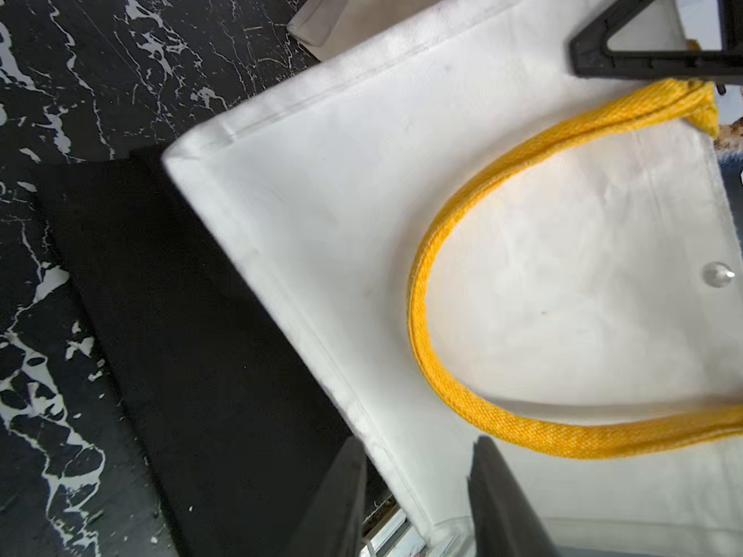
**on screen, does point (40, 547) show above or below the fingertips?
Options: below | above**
below

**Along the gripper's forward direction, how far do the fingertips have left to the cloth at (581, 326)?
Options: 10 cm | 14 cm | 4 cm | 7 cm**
10 cm

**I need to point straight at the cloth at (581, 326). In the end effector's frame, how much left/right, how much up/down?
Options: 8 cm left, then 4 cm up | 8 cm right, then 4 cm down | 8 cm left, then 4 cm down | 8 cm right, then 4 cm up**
8 cm right, then 4 cm down

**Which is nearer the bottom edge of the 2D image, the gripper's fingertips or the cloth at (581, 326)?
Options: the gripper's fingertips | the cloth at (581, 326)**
the gripper's fingertips

